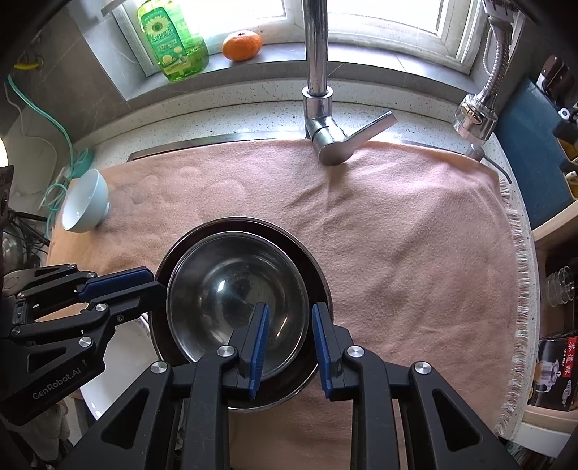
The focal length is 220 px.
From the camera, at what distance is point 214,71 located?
0.299 meters

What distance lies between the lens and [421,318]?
0.192m

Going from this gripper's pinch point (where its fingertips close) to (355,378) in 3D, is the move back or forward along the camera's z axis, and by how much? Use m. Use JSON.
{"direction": "back", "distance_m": 0.062}

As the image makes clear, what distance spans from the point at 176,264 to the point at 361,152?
0.800 feet

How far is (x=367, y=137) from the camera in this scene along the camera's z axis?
20.9 cm

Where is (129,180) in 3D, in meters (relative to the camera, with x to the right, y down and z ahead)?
(-0.272, -0.119, 0.293)

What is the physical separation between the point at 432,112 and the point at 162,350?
1.771ft

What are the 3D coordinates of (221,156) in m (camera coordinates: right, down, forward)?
(-0.095, -0.131, 0.279)

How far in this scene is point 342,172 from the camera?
0.813 ft

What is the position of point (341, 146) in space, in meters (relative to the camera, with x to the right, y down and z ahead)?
(0.056, -0.115, 0.222)

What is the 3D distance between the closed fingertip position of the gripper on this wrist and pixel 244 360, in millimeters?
58

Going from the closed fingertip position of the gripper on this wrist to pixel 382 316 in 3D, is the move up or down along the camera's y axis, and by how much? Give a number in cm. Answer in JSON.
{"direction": "down", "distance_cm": 2.8}

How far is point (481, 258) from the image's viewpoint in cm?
19.8

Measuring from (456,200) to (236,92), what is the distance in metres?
0.409

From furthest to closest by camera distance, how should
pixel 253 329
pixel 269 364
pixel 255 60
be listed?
1. pixel 255 60
2. pixel 269 364
3. pixel 253 329

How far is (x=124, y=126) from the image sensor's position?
0.387 m

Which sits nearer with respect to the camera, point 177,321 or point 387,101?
point 177,321

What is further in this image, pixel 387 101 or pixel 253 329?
pixel 387 101

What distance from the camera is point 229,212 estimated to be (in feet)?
0.812

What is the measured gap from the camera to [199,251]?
0.159 meters

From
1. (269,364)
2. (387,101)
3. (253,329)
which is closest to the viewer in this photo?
(253,329)

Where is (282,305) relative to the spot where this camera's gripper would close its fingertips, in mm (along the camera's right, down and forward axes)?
(-7, 3, 31)

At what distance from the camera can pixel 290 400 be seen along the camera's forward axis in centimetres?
18.4

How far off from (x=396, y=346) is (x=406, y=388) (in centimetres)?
14.7

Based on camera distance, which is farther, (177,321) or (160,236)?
(160,236)

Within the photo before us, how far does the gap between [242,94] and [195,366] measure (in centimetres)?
44.1

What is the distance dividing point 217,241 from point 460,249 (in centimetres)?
25.5
